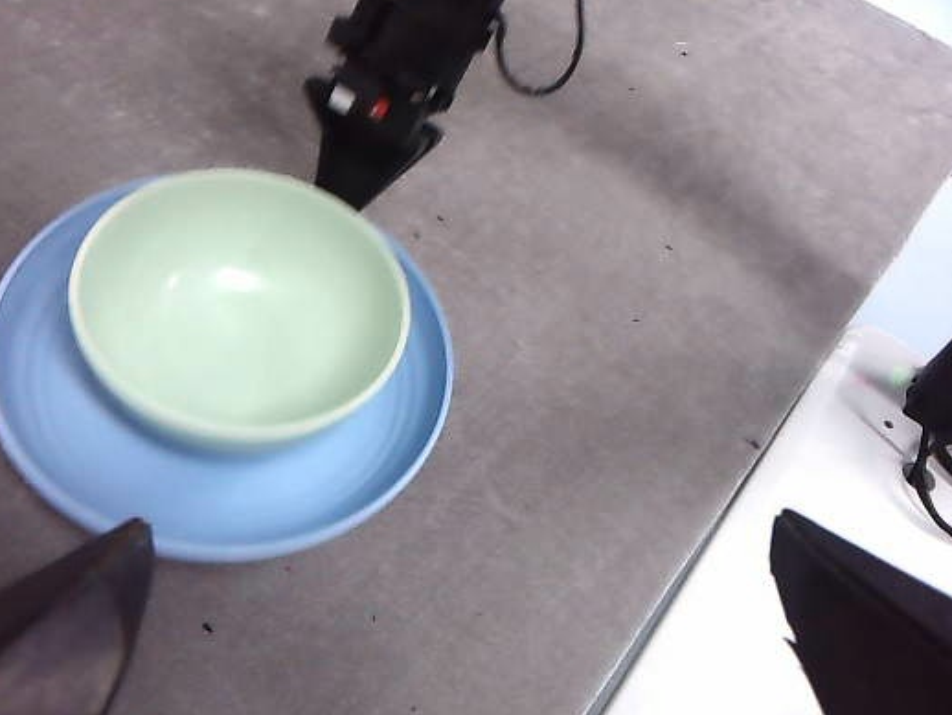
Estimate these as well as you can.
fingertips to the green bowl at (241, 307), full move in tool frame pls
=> left 11.8 cm, down 6.7 cm, forward 30.9 cm
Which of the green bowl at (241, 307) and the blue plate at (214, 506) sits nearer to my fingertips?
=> blue plate
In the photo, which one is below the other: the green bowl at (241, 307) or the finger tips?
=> the finger tips
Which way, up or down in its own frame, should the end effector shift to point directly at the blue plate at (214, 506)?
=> down
